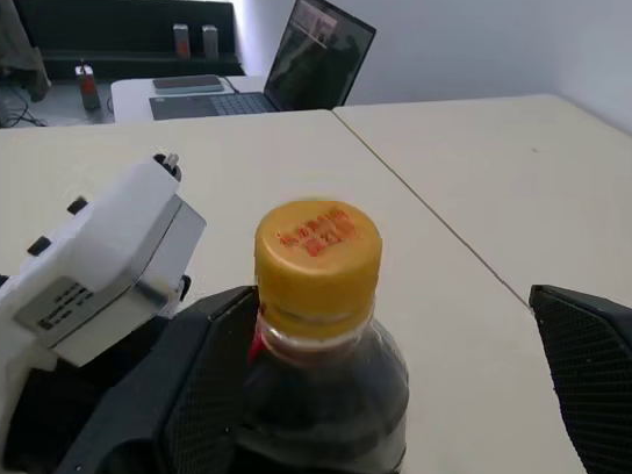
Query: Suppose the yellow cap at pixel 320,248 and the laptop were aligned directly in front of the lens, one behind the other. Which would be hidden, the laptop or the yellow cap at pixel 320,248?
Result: the laptop
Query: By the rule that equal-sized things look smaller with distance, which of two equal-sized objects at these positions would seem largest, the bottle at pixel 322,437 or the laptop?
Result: the bottle
